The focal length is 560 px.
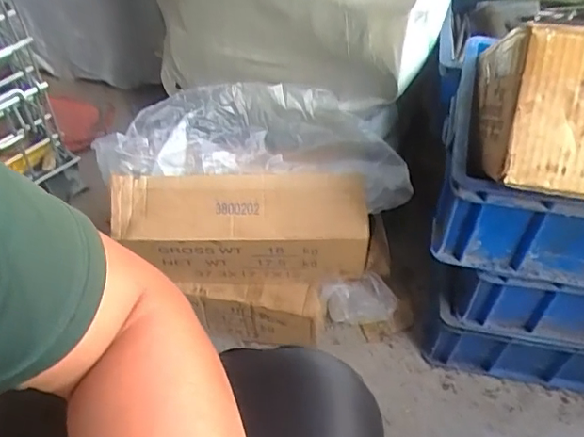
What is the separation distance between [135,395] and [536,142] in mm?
408

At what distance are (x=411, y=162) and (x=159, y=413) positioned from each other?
26.44 inches

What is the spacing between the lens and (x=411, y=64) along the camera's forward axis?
32.65 inches

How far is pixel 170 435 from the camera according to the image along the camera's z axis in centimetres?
31.5

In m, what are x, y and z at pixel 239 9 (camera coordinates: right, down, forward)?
(-0.081, -0.324, 0.867)

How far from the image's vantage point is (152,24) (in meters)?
1.123

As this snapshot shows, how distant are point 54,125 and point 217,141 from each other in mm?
323

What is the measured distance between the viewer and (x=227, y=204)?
803 mm

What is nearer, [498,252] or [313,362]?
[313,362]

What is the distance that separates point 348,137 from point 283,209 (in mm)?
152

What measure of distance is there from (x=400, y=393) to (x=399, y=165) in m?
0.366

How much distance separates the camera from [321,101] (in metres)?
0.860

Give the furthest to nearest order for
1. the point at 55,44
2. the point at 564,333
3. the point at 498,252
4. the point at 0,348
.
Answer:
the point at 55,44
the point at 564,333
the point at 498,252
the point at 0,348

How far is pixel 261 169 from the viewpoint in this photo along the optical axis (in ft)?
2.764

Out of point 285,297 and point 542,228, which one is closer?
point 542,228

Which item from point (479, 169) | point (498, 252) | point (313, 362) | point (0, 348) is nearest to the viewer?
point (0, 348)

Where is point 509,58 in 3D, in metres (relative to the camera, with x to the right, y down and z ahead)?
(0.216, -0.159, 0.555)

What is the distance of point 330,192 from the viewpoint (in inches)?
31.21

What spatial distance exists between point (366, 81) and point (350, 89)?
0.028m

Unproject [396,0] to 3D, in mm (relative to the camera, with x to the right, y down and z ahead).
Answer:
(129, -270, 691)

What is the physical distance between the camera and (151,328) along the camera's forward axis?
35.3 centimetres

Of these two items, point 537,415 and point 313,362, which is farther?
point 537,415

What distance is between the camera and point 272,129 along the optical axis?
0.871 meters
